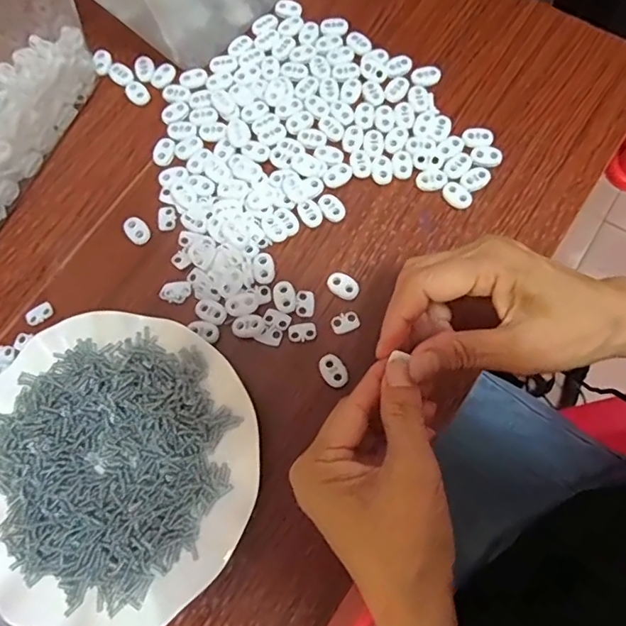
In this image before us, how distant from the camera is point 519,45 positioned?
428 mm

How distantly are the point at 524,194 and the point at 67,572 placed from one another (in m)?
0.387

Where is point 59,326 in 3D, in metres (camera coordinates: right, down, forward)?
(-0.167, 0.009, 0.358)

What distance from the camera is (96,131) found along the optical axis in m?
0.432

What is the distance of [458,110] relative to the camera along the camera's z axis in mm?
417

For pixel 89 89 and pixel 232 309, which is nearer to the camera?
pixel 232 309

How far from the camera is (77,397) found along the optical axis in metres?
0.347

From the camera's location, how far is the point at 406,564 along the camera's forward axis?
23.7 cm

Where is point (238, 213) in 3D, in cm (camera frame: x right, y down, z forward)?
(-5.3, -7.1, 39.0)

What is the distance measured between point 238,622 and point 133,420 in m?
0.136

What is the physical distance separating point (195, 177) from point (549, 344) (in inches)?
10.71

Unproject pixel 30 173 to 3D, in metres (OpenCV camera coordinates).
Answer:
(-0.213, -0.105, 0.411)

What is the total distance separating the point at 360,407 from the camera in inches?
10.87

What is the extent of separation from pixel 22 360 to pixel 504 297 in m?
0.301

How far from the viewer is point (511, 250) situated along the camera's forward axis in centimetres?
27.4

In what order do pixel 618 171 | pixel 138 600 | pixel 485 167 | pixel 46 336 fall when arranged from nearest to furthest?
1. pixel 138 600
2. pixel 46 336
3. pixel 485 167
4. pixel 618 171

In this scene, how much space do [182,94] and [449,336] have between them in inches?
11.56

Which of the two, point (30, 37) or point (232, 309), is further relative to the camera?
point (30, 37)

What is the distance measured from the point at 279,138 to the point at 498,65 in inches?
7.25

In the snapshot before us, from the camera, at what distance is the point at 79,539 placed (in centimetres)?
32.1

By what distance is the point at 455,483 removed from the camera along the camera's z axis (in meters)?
0.426

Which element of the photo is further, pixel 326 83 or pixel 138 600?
pixel 326 83

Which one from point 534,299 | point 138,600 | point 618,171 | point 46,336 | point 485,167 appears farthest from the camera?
point 618,171
